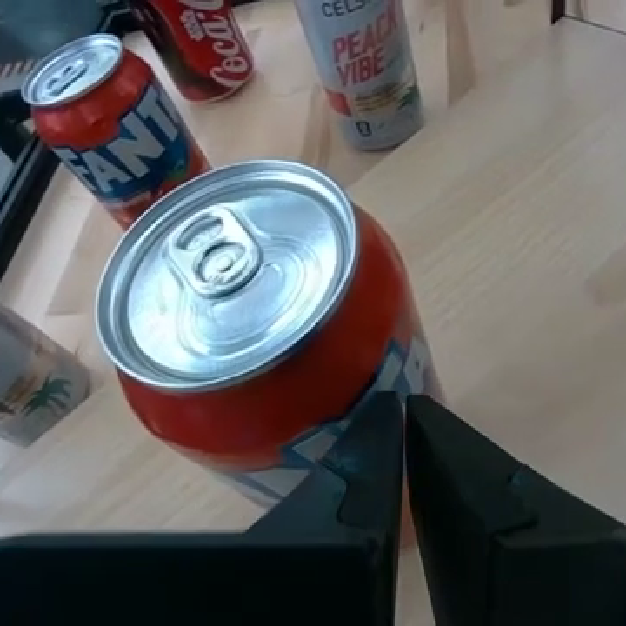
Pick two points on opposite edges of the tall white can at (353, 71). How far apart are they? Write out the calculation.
Actual span ≈ 5.5 cm
Edge pixels: (321, 79), (412, 59)
Span in pixels = √((412 − 321)² + (79 − 59)²) = 93 px
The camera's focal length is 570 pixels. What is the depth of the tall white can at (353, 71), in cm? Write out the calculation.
Depth = focal length × actual span ÷ span in pixels = 570 × 5.5 ÷ 93 = 33.7 cm
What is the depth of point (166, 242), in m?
0.115
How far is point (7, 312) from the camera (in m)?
0.277
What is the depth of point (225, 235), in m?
0.111
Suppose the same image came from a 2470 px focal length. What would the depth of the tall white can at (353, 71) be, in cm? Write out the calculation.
Depth = focal length × actual span ÷ span in pixels = 2470 × 5.5 ÷ 93 = 146.1 cm
